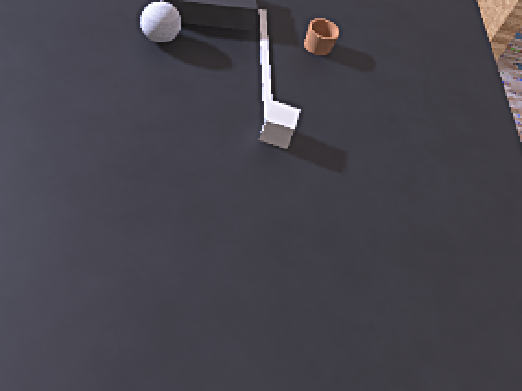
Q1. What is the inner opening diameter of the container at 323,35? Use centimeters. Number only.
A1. 4.1

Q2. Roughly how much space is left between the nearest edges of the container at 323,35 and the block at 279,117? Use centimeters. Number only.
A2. 16.8

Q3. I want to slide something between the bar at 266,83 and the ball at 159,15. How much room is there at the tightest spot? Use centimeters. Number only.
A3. 12.5

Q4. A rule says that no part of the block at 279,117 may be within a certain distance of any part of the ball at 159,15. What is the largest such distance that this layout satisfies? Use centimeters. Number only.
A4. 17.7

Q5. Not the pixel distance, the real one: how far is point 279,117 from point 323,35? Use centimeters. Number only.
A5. 23.8

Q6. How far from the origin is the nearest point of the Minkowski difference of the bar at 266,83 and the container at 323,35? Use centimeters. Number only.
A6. 5.9

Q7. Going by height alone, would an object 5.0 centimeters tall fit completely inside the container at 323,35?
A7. no

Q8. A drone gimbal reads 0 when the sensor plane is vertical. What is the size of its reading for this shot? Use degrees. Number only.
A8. 51

